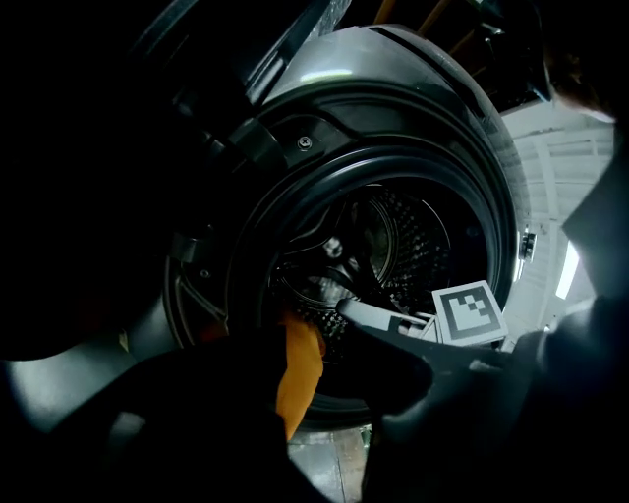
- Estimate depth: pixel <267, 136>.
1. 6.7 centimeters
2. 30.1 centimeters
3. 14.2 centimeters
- 1.
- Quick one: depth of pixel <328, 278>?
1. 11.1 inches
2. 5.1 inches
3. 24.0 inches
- 3.
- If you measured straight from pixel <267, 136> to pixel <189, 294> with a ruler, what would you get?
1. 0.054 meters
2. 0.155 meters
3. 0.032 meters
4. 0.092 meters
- 2.
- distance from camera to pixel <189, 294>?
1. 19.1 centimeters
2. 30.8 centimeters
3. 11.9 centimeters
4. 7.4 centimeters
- 3.
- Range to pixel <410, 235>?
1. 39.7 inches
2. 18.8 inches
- 2.
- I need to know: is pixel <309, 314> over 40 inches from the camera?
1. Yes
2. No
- 2.
